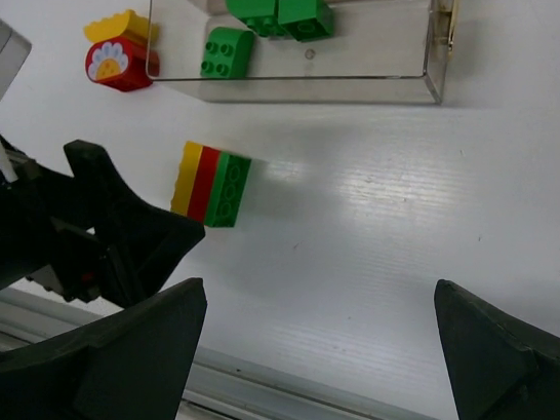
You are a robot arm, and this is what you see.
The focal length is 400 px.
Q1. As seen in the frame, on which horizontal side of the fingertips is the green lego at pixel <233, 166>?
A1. left

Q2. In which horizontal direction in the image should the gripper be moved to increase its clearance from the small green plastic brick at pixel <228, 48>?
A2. right

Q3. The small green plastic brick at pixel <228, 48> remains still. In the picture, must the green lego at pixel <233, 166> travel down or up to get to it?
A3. up

